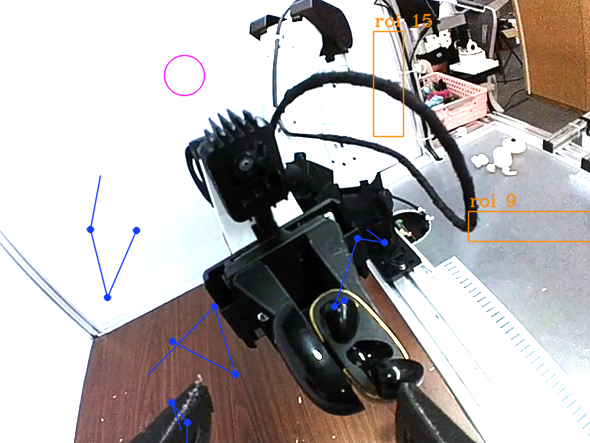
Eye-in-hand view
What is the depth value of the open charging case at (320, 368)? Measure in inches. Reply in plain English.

Approximately 4.1 in.

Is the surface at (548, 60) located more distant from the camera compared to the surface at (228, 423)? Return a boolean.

true

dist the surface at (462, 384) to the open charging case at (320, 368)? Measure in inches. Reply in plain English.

Close to 13.0 in.

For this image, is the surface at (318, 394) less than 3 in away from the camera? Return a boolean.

false

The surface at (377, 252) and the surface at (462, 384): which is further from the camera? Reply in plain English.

The surface at (377, 252) is the farther one.

